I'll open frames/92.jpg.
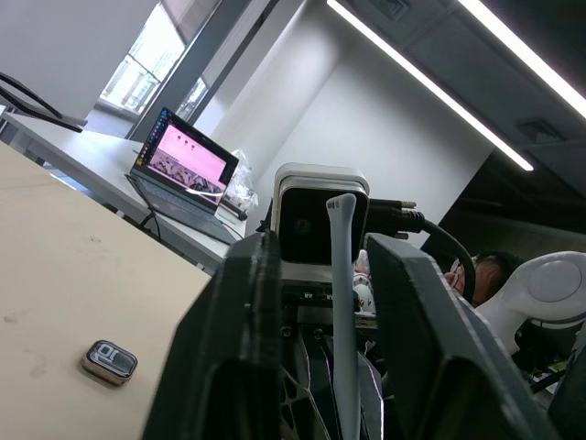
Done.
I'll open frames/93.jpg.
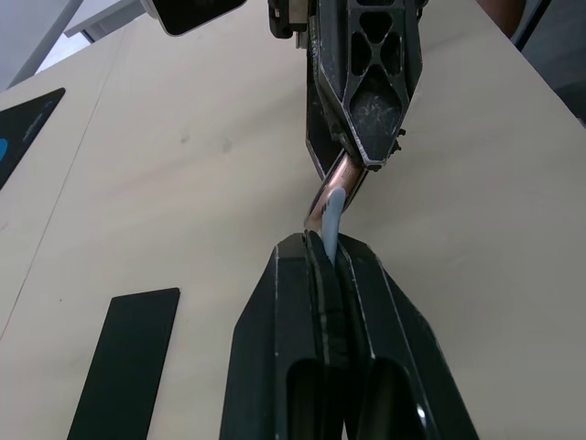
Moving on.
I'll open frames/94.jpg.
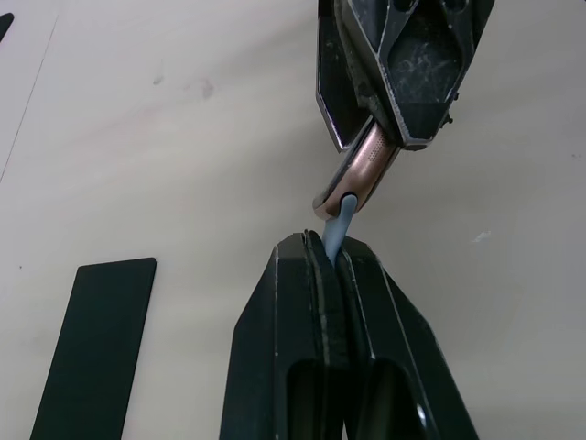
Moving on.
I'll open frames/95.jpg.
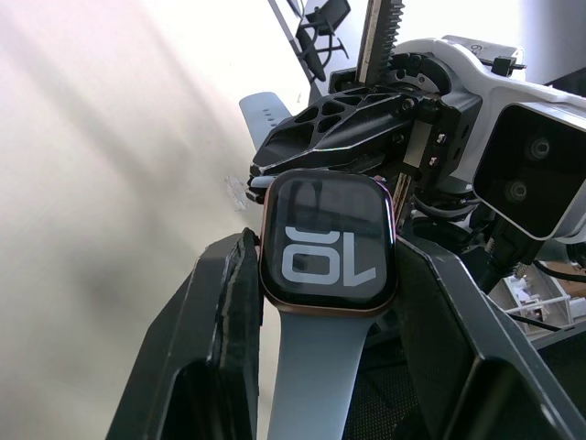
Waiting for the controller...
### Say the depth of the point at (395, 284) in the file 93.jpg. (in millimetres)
69 mm

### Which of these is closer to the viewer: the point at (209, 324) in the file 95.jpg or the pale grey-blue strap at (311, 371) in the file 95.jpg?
The point at (209, 324) in the file 95.jpg

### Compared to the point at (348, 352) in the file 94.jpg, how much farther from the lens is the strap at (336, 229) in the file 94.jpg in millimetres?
21 mm

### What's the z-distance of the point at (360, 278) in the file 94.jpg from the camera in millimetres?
69 mm

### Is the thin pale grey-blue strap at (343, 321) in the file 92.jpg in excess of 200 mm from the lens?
Nope

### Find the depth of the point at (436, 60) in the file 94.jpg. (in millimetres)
72 mm

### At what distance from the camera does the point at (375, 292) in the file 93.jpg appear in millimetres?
66 mm

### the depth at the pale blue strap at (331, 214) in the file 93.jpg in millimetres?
87 mm

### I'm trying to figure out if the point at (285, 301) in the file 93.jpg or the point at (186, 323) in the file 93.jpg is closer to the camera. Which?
The point at (285, 301) in the file 93.jpg

